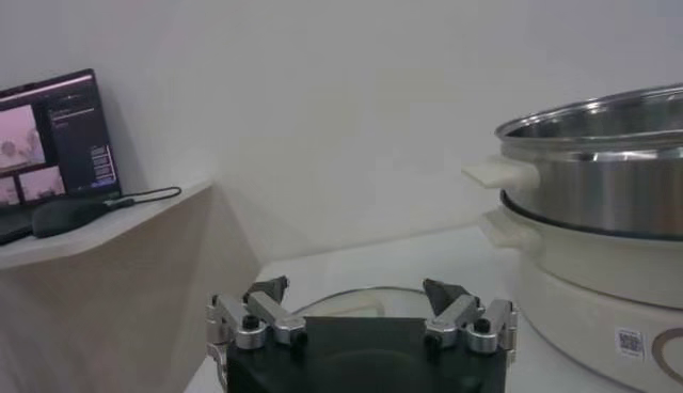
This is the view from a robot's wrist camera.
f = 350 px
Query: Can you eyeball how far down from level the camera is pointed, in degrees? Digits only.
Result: 15
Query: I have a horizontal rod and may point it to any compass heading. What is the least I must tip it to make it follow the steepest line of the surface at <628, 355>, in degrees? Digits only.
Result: 88
